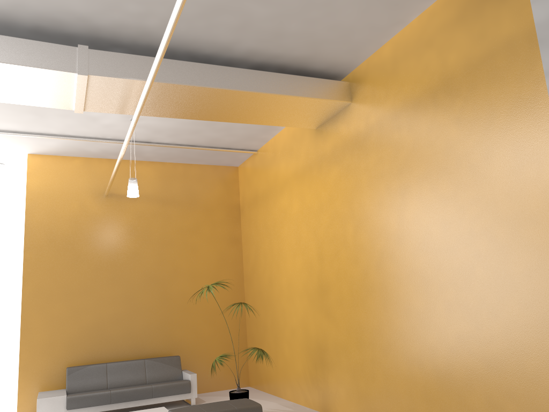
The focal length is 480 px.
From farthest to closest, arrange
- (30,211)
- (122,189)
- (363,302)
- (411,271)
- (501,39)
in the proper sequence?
(122,189) → (30,211) → (363,302) → (411,271) → (501,39)

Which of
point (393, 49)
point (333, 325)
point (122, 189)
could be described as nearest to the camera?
point (393, 49)

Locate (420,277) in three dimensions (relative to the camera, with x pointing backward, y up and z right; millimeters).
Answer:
(-5009, -754, 1534)

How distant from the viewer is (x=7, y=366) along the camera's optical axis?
807 cm

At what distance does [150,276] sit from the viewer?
9.03 meters

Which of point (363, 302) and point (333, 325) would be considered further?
point (333, 325)

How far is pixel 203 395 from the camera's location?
8.77 meters

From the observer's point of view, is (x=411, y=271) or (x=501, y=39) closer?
(x=501, y=39)

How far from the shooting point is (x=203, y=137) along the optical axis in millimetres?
8339

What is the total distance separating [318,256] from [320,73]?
8.52 ft

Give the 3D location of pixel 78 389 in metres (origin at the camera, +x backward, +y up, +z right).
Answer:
(-7.70, -2.96, -3.17)

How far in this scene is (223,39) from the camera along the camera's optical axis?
5.35 m

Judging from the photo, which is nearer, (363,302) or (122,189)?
(363,302)

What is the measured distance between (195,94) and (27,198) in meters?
4.61

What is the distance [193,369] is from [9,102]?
226 inches

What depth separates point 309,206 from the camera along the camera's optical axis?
23.8 feet

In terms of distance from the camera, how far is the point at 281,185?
8.21 meters

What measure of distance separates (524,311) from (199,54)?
14.2ft

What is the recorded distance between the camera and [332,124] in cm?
672

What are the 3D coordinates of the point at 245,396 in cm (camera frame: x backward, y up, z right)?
(-668, -267, -41)

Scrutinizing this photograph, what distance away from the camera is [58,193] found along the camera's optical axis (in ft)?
28.4

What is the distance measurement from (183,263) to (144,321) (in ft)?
4.21

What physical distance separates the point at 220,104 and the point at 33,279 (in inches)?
191
